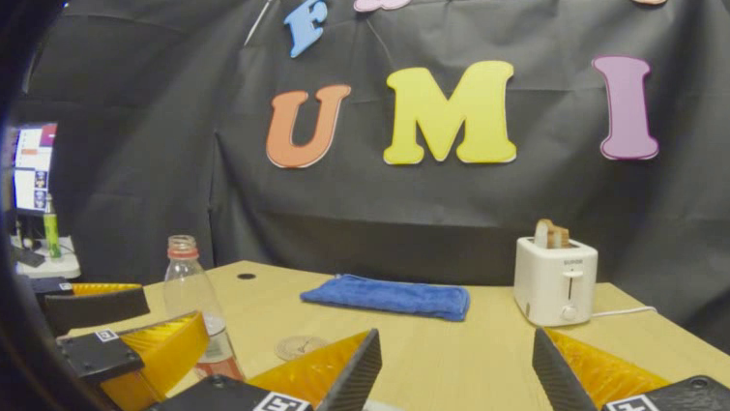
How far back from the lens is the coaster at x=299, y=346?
That's 447 millimeters.

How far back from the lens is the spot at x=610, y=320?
That's 402 millimeters.

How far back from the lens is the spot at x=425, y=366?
That's 381 millimeters.

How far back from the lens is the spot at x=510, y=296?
That's 632 millimeters.

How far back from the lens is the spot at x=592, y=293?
That's 414 millimeters.

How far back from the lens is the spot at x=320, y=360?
That's 123 millimeters.

